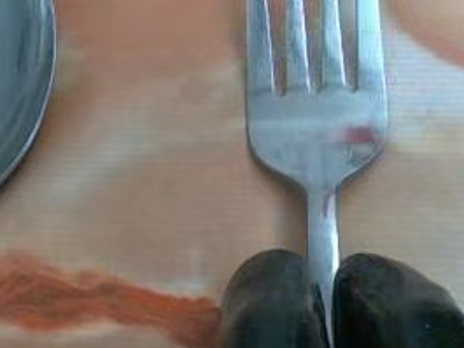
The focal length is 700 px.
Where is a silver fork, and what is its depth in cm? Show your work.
Position in the image: (317, 133)
Endpoints: (247, 109), (385, 106)
Apparent size = √((385 − 247)² + (109 − 106)²) = 138 px
Real size ≈ 2.4 cm
Distance from the camera = focal length × real size ÷ apparent size = 700 × 2.4 ÷ 138 = 12.2 cm
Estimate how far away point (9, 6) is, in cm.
12.0
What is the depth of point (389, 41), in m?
0.126
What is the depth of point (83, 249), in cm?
11.8
